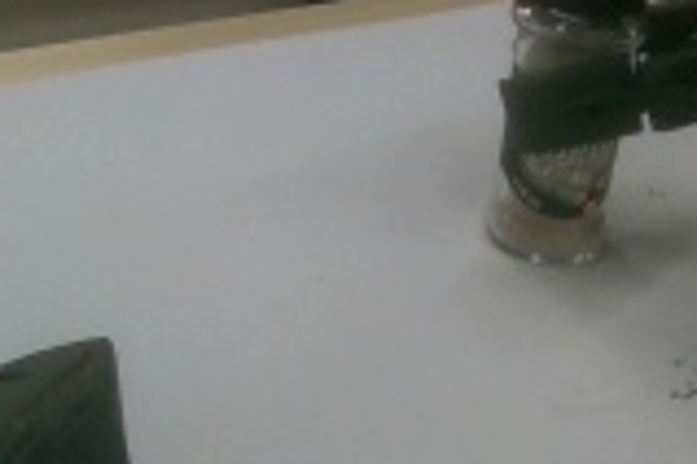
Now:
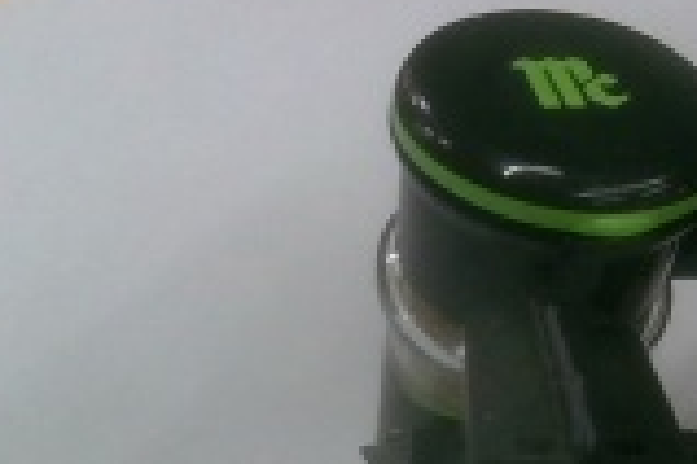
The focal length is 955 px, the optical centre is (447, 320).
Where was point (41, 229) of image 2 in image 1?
[302, 121]
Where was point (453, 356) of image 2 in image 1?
[557, 29]
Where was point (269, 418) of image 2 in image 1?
[436, 192]
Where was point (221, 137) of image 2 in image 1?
[405, 98]
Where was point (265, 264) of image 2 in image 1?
[432, 143]
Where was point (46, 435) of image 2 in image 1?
[311, 186]
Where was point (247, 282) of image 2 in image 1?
[422, 148]
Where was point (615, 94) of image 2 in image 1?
out of view
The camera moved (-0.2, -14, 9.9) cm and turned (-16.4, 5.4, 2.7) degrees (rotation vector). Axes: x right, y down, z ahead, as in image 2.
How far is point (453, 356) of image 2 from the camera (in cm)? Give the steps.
In image 1: (557, 29)
Lens distortion: small
With the camera's turn undone = (557, 29) rotated by (16.4, -5.4, -2.7) degrees = (452, -309)
Disparity in y = -309 - 356 = -665 px
Pixels from centre = -309 - 320 = -629 px
Depth = (focal length * move down - pixels from centre * move ahead) / disparity = (955 * (-14) - (-629) * 9.9) / (-665) = (-13370 - (-6227.1)) / (-665) = -7142.9 / (-665) = 10.7 cm
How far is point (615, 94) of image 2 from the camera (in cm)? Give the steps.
In image 1: out of view, so can't triangulate
Depth by eye: about 10.5 cm
